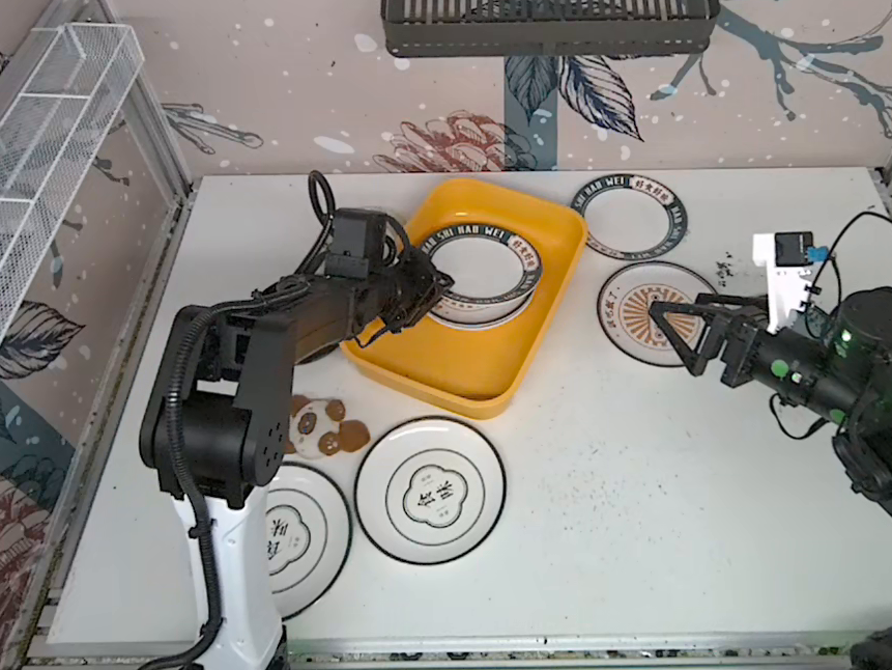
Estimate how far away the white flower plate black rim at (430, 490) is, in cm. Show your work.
Actual span ≈ 17.3 cm
Opposite edges: (377, 543), (484, 436)
Apparent span = √((484 - 377)² + (543 - 436)²) = 151 px
Focal length ≈ 750 px
Depth = focal length · actual span / apparent span = 750 · 17.3 / 151 = 85.9 cm
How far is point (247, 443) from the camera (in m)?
0.544
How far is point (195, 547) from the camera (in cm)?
57.4
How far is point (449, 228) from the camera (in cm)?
111.5
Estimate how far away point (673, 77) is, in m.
1.139
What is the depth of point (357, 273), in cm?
83.4
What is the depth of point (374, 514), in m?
0.876
